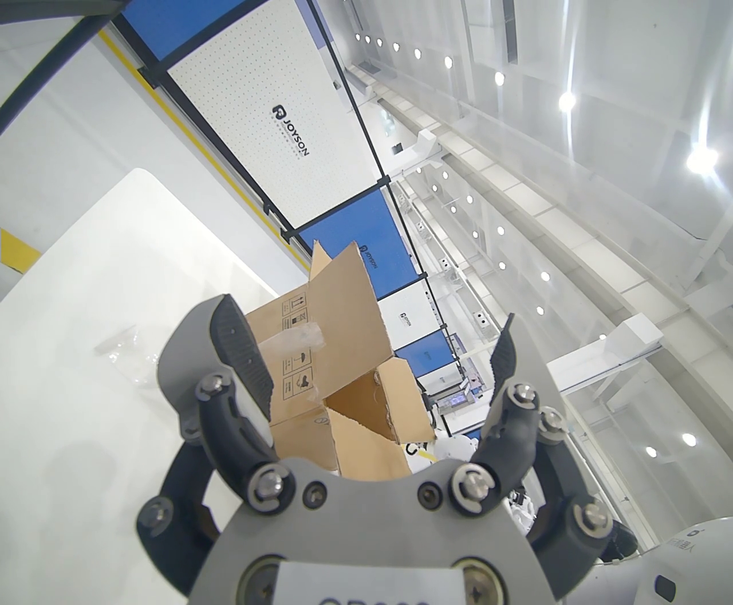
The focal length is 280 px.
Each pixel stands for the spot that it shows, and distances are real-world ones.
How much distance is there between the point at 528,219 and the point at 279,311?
693.1cm

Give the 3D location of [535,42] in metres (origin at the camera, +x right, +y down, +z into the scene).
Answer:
(2.715, -4.363, 4.186)

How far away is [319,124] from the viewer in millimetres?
2133

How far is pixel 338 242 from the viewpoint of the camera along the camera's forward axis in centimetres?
295.2

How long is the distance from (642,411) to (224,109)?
791.3 centimetres

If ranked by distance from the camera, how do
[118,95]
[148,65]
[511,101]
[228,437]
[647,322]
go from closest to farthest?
[228,437], [118,95], [148,65], [647,322], [511,101]

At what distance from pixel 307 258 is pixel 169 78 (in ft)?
5.95

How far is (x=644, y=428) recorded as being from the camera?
4.99 meters

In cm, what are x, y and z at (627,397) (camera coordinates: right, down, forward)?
(516.9, 194.4, 523.7)

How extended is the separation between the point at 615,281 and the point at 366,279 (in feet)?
19.85

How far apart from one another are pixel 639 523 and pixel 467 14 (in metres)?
10.54

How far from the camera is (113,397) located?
27.1 cm

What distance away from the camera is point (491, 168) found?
21.216ft

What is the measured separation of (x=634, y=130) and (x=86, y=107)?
19.615ft

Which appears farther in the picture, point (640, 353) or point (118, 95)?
point (640, 353)

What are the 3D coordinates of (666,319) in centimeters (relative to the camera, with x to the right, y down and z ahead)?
(479.1, 28.6, 411.6)

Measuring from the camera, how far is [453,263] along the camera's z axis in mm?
7439

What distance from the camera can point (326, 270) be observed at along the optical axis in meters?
0.47

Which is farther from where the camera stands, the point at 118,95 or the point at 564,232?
the point at 564,232

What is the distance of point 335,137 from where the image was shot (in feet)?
7.30

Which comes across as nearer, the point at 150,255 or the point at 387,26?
the point at 150,255

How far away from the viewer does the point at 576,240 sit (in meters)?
5.17

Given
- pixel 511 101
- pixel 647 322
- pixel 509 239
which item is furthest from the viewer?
pixel 509 239
